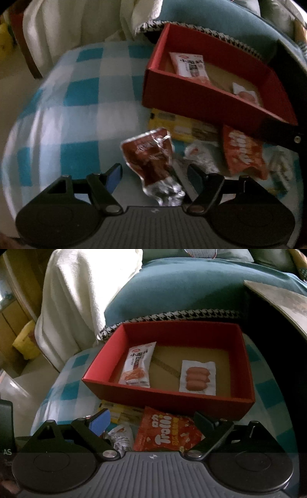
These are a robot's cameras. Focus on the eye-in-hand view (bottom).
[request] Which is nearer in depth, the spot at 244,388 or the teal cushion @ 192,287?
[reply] The spot at 244,388
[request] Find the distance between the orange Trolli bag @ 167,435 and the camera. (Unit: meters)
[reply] About 0.203 m
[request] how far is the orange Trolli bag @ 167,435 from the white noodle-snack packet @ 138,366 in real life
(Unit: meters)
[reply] About 0.149 m
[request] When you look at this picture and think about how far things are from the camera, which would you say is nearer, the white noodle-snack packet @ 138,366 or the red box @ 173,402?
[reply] The red box
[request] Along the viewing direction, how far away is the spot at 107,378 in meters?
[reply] About 0.310 m
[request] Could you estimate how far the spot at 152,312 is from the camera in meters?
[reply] About 0.317 m
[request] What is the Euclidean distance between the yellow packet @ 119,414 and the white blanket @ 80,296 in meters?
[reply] About 0.291 m
